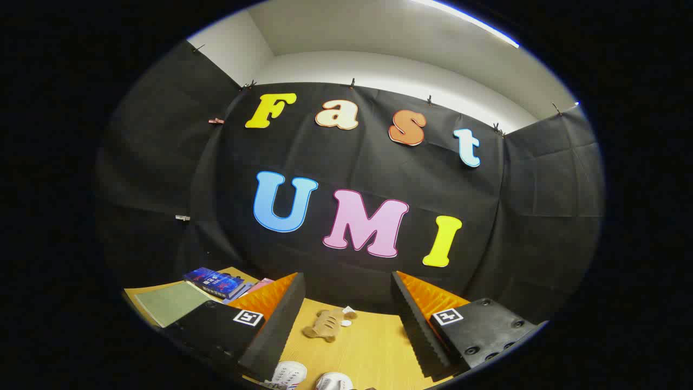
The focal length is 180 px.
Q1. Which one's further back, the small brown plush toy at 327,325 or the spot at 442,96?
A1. the spot at 442,96

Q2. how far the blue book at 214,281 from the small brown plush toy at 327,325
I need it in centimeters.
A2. about 50.0 cm

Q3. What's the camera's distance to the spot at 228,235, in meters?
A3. about 0.839 m

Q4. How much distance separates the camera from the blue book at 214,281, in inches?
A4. about 19.4 in

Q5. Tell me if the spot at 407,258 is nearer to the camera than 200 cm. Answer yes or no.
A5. yes

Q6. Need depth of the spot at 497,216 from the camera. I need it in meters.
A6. about 0.778 m

